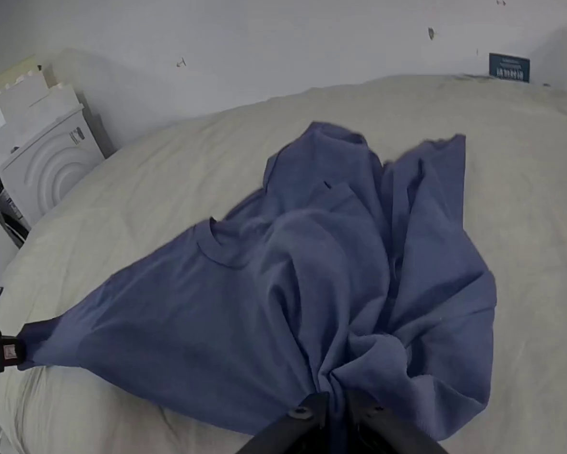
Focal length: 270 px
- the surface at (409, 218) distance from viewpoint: 20 centimetres
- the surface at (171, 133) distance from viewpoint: 98 centimetres
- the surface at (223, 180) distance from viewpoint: 43 centimetres
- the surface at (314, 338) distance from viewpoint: 15 centimetres
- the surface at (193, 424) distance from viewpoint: 15 centimetres
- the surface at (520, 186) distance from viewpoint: 24 centimetres
